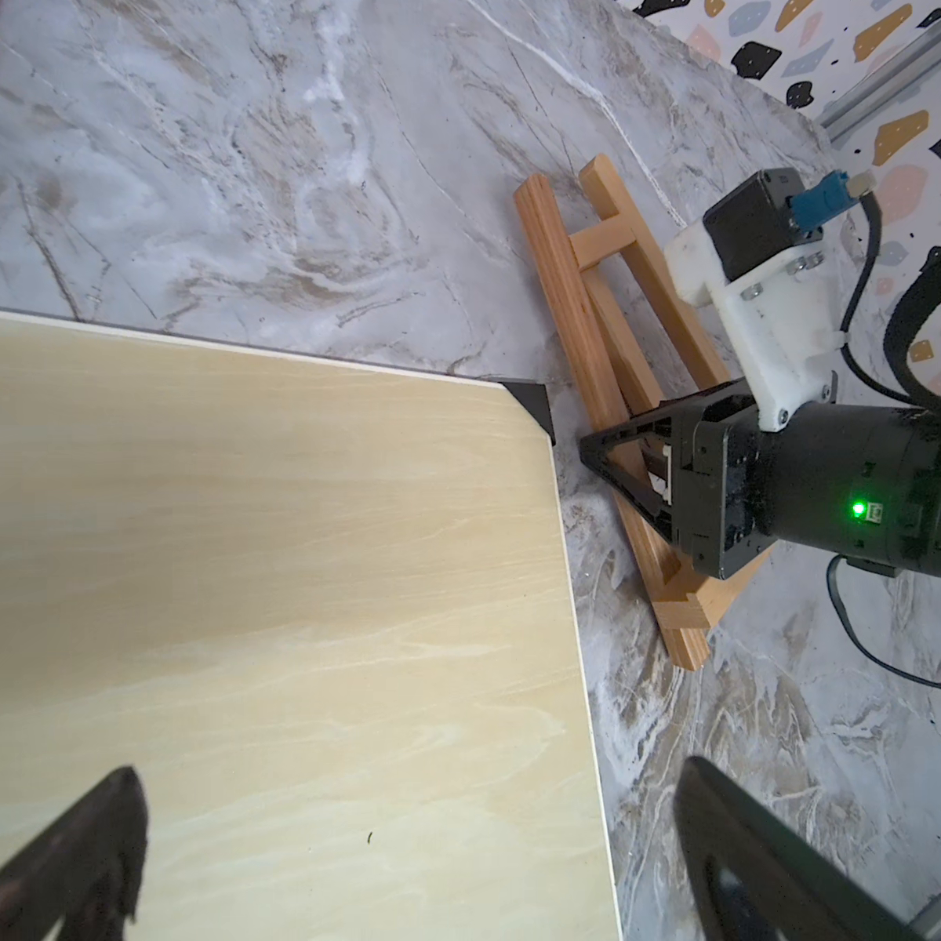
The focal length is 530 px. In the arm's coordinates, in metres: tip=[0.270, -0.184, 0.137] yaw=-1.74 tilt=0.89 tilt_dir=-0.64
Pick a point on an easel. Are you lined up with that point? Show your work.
Easel: pixel (554, 267)
Where the gripper would land, going straight down: (256, 724)
Gap right in the picture ≈ 0.138 m
Gap up in the picture ≈ 0.217 m
Picture right, in the arm's axes = (cos(yaw), sin(yaw)) = (cos(-1.74), sin(-1.74)) = (-0.168, -0.986)
Picture up, in the arm's axes = (-sin(yaw), cos(yaw)) = (0.986, -0.168)
Move = gap right × picture right + gap up × picture up = 0.138 × (-0.168, -0.986) + 0.217 × (0.986, -0.168) = (0.191, -0.173) m
Target = tip + move = (0.270, -0.184) + (0.191, -0.173) = (0.461, -0.357) m
Distance to move = √(0.191² + (-0.173)²) = 0.258 m
Lined up (within 0.02 m)? 0.258 ≥ 0.02, so no
